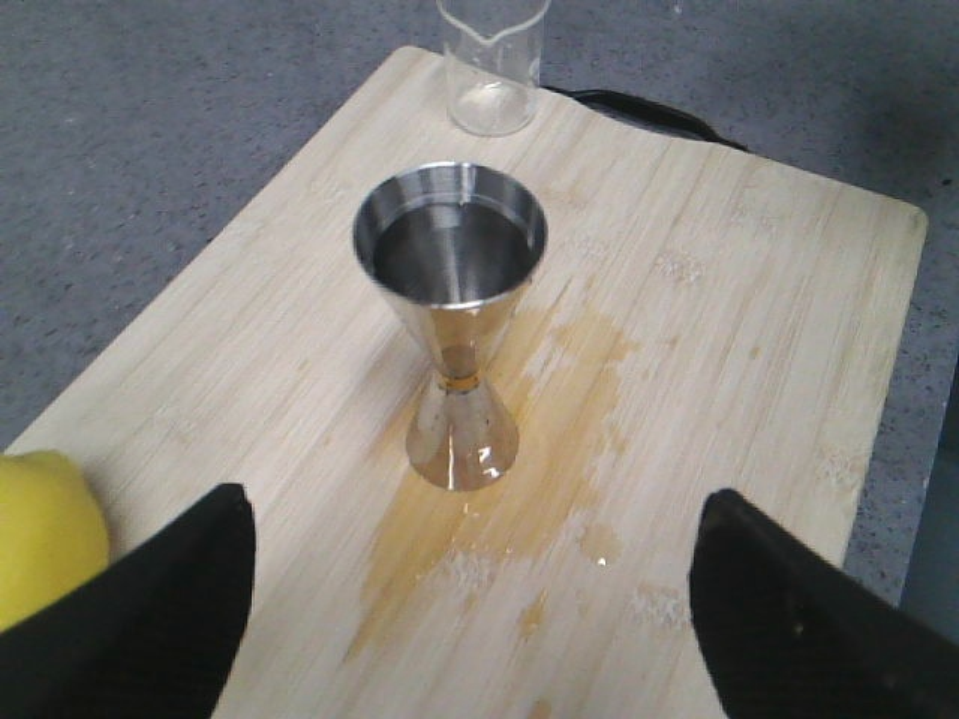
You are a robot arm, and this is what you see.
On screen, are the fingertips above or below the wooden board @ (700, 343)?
Below
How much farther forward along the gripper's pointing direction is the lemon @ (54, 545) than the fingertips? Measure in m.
0.072 m
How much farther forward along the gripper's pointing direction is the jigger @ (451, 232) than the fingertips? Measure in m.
0.088 m
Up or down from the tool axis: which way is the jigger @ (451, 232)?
Up
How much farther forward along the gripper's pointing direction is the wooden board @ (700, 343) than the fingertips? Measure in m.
0.176 m
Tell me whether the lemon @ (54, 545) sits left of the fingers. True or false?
True
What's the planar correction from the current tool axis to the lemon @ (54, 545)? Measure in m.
Left: 0.113 m; down: 0.053 m
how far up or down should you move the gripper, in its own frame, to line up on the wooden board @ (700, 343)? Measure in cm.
Down: 3.7 cm
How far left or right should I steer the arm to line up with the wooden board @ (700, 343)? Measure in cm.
Right: 9.1 cm
